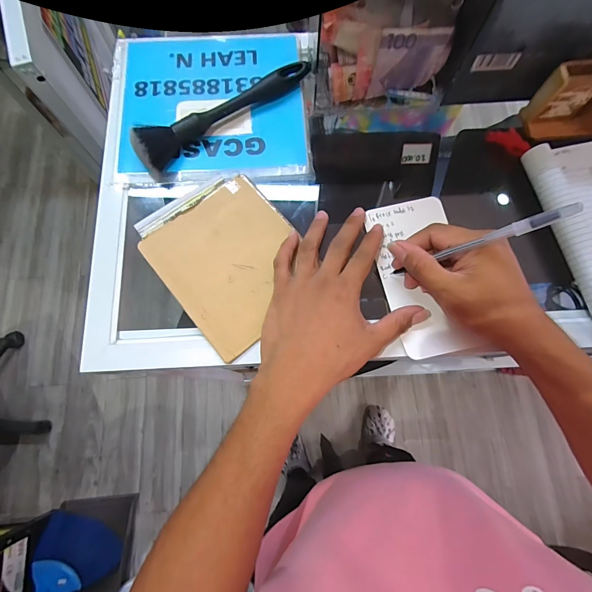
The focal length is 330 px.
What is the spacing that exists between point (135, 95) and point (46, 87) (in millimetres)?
137

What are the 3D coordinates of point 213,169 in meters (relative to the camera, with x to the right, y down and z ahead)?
(-0.093, -0.142, 0.374)

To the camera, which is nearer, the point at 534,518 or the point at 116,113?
the point at 116,113

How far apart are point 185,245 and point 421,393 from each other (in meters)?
1.210

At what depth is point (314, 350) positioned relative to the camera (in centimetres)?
27.5

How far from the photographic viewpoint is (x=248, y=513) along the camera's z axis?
0.848ft

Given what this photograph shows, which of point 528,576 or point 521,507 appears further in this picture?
point 521,507

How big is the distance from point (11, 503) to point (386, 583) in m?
1.511

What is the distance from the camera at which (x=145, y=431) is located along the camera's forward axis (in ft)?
4.116

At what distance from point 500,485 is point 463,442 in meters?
0.180

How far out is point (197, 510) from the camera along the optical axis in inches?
10.37

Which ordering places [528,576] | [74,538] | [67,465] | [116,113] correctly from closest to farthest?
[528,576], [116,113], [74,538], [67,465]

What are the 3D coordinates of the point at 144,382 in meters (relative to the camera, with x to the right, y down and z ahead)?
(-0.589, 0.335, 1.299)

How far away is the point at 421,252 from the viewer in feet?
0.967

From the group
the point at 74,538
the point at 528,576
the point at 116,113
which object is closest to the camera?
the point at 528,576

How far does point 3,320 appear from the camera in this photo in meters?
1.342

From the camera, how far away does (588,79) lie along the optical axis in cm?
32.1

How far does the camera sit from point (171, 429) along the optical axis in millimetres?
1255

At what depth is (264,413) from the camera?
26.5cm

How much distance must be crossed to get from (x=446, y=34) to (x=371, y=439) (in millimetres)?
1190

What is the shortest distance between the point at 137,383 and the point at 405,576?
4.209 ft

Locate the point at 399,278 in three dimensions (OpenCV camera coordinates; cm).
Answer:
(10.5, -1.8, 33.8)

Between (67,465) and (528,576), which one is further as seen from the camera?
(67,465)
